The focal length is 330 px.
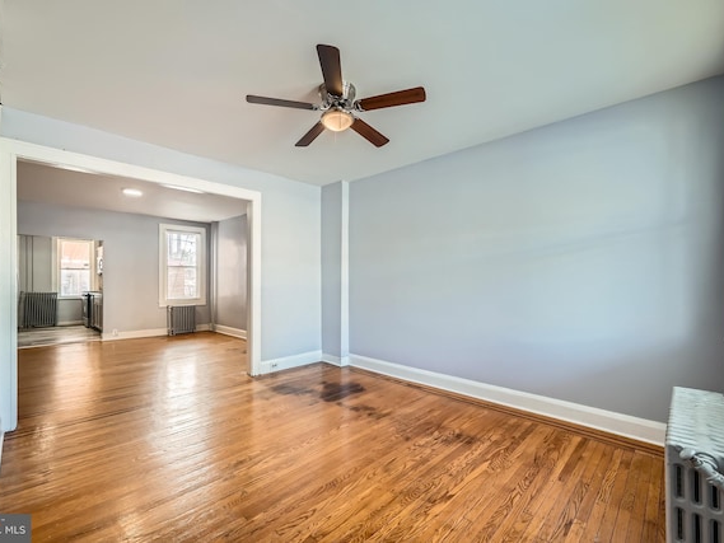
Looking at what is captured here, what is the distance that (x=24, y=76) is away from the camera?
214 cm

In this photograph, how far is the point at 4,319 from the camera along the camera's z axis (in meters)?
2.51

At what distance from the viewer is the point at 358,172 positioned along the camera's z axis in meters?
4.21

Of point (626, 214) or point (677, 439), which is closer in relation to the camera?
point (677, 439)

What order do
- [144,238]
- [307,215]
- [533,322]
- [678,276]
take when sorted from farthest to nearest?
[144,238]
[307,215]
[533,322]
[678,276]

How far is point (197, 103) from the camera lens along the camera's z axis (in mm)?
2527

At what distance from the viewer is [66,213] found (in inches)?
234

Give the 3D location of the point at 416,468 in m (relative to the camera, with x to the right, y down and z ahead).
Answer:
(0.35, 1.28, 2.15)

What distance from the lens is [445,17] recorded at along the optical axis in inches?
69.7

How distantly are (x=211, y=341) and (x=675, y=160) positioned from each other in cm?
677

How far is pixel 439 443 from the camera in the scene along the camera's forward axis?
8.15ft

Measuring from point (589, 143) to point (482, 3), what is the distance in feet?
5.61

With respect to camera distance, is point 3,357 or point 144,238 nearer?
point 3,357

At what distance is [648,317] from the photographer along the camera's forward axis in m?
2.54

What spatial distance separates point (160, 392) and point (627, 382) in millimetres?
4295

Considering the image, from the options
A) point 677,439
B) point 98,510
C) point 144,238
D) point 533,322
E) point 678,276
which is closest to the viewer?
point 677,439

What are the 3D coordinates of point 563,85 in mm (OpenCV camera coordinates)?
(1430, -1329, 2412)

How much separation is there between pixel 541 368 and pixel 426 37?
2.75 metres

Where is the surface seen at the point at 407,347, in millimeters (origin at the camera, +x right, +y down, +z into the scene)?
(540, 921, 3991)

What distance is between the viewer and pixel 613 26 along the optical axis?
6.13ft

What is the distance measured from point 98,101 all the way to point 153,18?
1.18 metres

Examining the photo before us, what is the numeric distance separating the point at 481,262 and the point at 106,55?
11.0 ft
